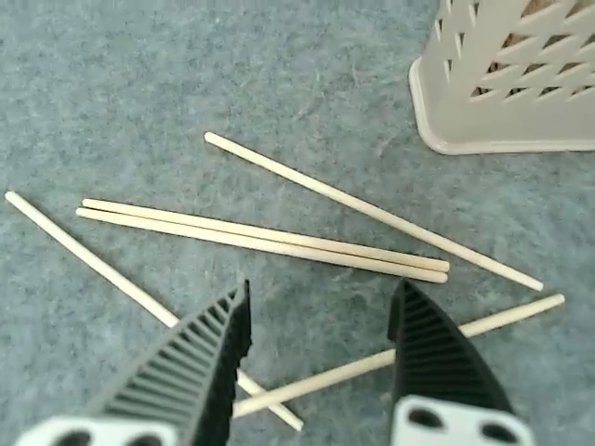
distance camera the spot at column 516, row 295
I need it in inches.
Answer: 8.1
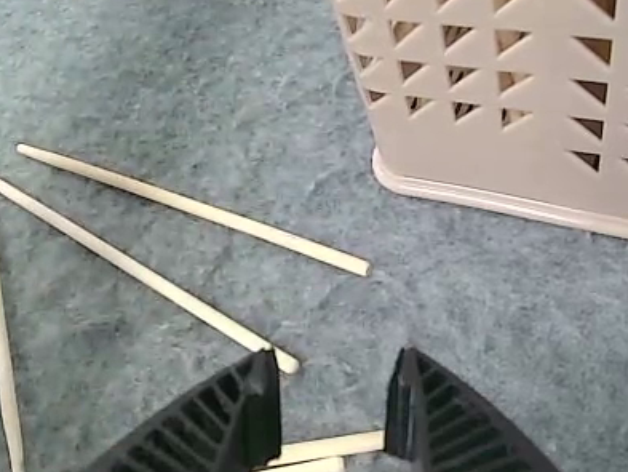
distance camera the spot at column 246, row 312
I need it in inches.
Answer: 10.6
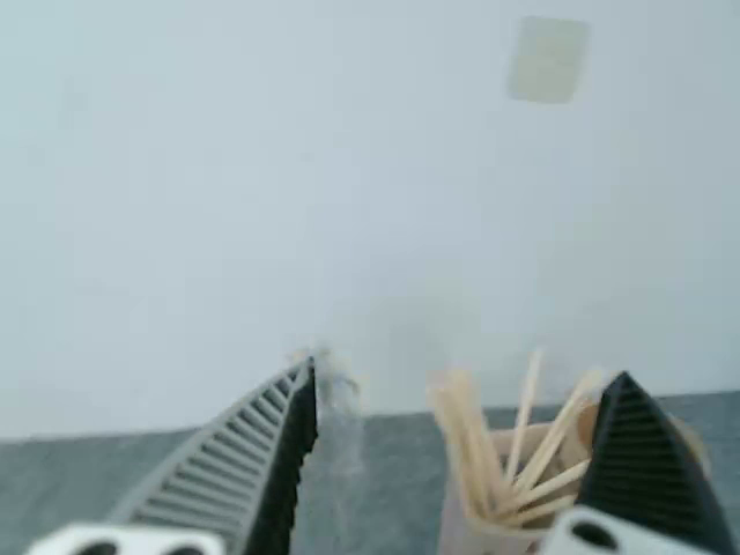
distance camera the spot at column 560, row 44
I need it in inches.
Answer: 14.8
